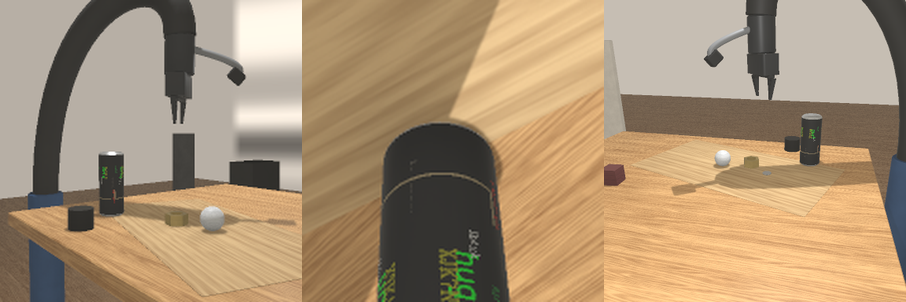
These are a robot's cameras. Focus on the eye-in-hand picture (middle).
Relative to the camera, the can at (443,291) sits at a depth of 27.7 cm.
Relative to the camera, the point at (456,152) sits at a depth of 33.5 cm.
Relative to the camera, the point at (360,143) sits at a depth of 36.1 cm.
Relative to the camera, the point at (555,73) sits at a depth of 33.8 cm.
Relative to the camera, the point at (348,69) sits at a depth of 33.2 cm.
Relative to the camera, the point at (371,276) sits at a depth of 42.9 cm.
